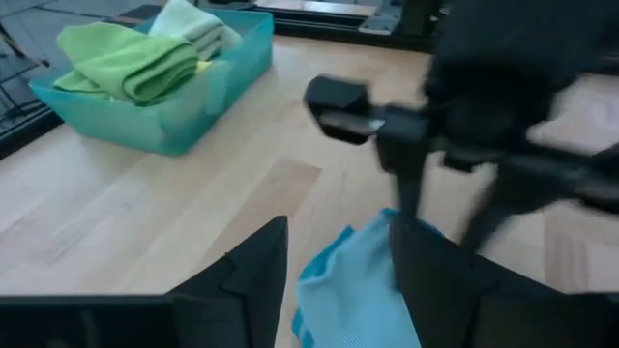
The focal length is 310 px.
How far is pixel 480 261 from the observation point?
0.071 metres

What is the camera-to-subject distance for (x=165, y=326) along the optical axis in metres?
0.036

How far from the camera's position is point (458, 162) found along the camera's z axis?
0.534 feet

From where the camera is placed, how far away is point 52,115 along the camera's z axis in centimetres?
39.2

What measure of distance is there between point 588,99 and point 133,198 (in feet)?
1.639

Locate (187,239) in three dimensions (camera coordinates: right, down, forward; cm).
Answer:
(-10.4, 5.2, 26.0)

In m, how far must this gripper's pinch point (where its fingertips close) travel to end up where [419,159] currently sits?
0.067

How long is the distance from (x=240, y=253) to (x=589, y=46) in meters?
0.125

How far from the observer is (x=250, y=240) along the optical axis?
0.084m

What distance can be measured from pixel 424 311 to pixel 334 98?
119 mm

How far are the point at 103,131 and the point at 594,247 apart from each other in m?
0.470

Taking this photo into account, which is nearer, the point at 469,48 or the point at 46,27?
the point at 469,48

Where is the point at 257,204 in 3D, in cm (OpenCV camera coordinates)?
(-4.9, 2.5, 28.1)

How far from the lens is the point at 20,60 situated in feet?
8.184

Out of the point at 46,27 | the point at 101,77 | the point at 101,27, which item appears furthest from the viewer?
the point at 46,27

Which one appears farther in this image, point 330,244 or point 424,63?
point 424,63

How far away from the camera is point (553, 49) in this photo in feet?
0.342

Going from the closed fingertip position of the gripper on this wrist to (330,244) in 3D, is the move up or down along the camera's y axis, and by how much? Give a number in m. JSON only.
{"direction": "down", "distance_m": 0.032}

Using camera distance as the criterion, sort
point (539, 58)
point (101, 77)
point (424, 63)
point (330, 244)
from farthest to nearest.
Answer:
point (424, 63) > point (101, 77) > point (330, 244) > point (539, 58)

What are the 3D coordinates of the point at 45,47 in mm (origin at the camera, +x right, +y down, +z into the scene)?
(-2362, -1147, 2752)

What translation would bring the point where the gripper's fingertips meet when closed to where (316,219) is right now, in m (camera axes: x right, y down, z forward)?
(-0.006, 0.017, 0.154)

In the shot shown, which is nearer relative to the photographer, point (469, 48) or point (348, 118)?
point (469, 48)

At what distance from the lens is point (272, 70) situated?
0.460 metres

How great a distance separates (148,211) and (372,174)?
0.689 feet

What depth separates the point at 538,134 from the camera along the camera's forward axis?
31.5cm

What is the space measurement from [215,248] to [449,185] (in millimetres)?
208

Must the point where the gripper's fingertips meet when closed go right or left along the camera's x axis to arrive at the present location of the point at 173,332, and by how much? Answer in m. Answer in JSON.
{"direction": "left", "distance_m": 0.026}
